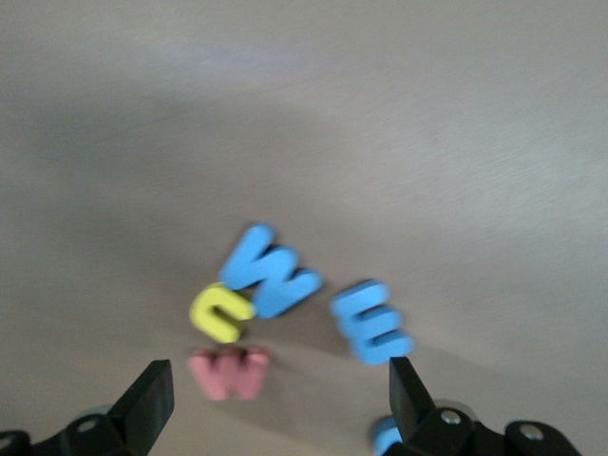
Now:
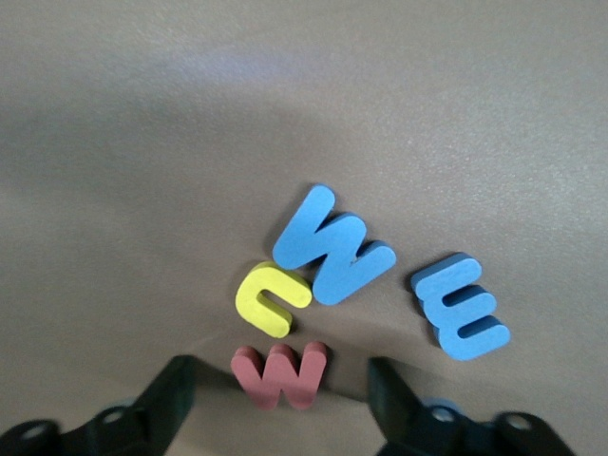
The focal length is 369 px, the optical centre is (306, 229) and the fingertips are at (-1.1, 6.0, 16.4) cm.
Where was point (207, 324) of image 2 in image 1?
[172, 330]
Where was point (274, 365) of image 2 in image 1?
[225, 364]
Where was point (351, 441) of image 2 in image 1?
[288, 425]
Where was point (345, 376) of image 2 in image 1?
[282, 374]
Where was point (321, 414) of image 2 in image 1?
[263, 404]
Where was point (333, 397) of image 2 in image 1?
[273, 391]
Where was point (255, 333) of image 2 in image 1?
[210, 338]
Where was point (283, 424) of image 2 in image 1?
[232, 411]
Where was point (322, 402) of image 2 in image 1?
[264, 394]
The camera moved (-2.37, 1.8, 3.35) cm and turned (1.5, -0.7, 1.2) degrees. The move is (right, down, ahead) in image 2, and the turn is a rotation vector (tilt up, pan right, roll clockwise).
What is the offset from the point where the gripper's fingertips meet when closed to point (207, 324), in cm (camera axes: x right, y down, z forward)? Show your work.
Same point in image 1: (172, 330)
Lens distortion: small
Without the rotation = (172, 330) rotated by (-1.5, 0.7, -1.2) degrees = (178, 343)
Shift in x = 178 - 207 = -29 px
Pixels from centre = 178 - 306 = -128 px
Depth = (focal length * move right - pixels from centre * move ahead) / shift = (369 * (-2.37) - (-128) * 3.35) / (-29) = (-874.53 - (-428.8)) / (-29) = -445.73 / (-29) = 15.4 cm
Right of the camera = (x - centre x) * depth / focal length = (207 - 306) * 15.4 / 369 = -4.1 cm
Down from the camera = (y - centre y) * depth / focal length = (324 - 229) * 15.4 / 369 = 4.0 cm
Offset = (right, down, depth) - fingertips = (-4.1, 4.0, 15.4) - (-1.1, 6.0, 16.4) = (-3.0, -2.0, -1.0) cm
Would closing now pinch that exact spot? no
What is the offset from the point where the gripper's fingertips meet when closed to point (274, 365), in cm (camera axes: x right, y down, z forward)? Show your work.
Same point in image 1: (225, 364)
Lens distortion: small
Without the rotation = (225, 364) rotated by (-1.5, 0.7, -1.2) degrees = (232, 376)
Shift in x = 232 - 274 = -42 px
Pixels from centre = 232 - 306 = -74 px
Depth = (focal length * move right - pixels from centre * move ahead) / shift = (369 * (-2.37) - (-74) * 3.35) / (-42) = (-874.53 - (-247.9)) / (-42) = -626.63 / (-42) = 14.9 cm
Right of the camera = (x - centre x) * depth / focal length = (274 - 306) * 14.9 / 369 = -1.3 cm
Down from the camera = (y - centre y) * depth / focal length = (365 - 229) * 14.9 / 369 = 5.5 cm
Offset = (right, down, depth) - fingertips = (-1.3, 5.5, 14.9) - (-1.1, 6.0, 16.4) = (-0.2, -0.5, -1.5) cm
Would closing now pinch that exact spot? yes
